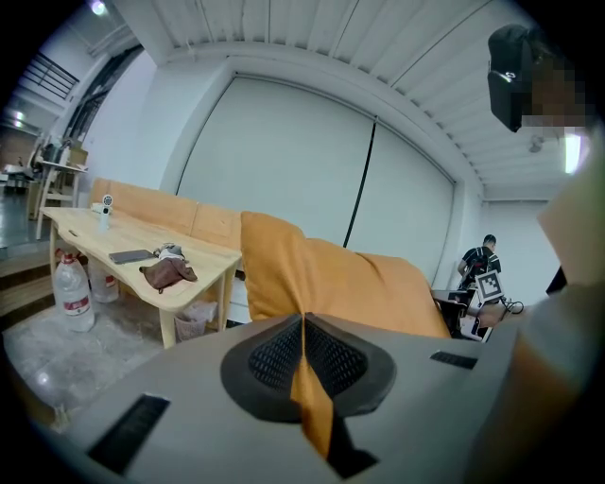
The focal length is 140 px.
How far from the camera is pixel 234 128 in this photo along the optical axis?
1066mm

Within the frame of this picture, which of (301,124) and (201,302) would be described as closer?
(201,302)

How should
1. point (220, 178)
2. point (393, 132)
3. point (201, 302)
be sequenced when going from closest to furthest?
point (201, 302) → point (220, 178) → point (393, 132)

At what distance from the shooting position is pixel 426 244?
60.35 inches

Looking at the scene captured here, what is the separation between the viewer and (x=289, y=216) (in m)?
1.25

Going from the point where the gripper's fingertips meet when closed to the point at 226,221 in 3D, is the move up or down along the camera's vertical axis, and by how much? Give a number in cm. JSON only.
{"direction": "up", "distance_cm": 21.2}

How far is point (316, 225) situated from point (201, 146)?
134.0 centimetres

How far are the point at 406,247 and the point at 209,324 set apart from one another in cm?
217.6

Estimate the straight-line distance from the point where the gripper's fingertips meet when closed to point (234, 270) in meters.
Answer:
1.03

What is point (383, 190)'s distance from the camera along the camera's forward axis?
1349mm

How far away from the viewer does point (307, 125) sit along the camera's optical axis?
1.16 meters

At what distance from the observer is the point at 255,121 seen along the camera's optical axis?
108.6 cm

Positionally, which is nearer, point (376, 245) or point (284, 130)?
point (284, 130)

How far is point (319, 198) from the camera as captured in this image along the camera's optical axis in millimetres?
1265

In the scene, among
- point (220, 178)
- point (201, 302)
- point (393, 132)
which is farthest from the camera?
point (393, 132)

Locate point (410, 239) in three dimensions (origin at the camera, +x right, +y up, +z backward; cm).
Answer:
(132.9, 5.0, -147.6)

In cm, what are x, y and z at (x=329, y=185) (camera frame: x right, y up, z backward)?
(26.8, 54.3, -126.4)

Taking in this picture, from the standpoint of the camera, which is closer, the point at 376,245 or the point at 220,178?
the point at 220,178

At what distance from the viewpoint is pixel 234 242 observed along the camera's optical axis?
0.97 metres

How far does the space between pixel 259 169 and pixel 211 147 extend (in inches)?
21.18

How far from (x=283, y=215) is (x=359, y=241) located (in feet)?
2.61

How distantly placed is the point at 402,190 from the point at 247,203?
1.67 m

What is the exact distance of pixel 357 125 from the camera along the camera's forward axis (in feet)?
4.02

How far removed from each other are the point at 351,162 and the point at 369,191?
347mm

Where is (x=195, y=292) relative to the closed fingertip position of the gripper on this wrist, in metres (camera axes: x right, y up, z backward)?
(-0.288, -0.077, -0.208)

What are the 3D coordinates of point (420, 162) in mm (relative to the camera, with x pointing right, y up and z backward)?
(1560, 1068, -1388)

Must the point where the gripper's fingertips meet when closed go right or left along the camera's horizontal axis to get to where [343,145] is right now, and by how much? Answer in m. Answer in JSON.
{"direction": "right", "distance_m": 0.423}
